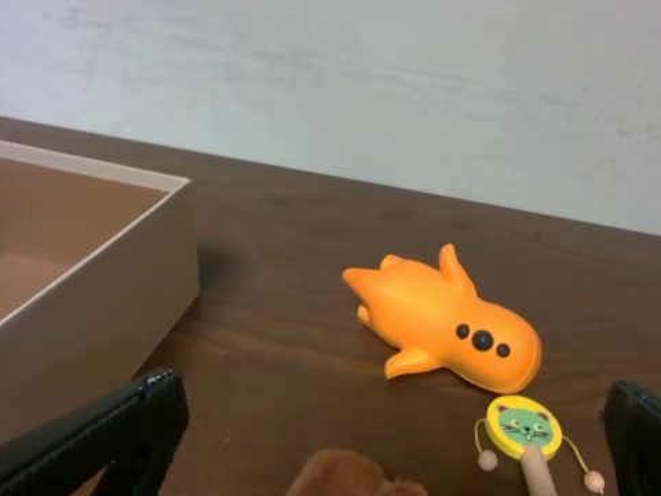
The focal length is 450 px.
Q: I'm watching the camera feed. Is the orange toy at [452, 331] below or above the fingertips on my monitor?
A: Above.
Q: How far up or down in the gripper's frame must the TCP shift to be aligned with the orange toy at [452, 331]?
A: 4.2 inches down.
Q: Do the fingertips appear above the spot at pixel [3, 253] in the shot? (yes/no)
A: No.
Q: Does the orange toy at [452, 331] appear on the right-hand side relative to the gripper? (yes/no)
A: Yes.
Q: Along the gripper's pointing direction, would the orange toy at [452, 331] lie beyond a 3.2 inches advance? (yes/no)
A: Yes.
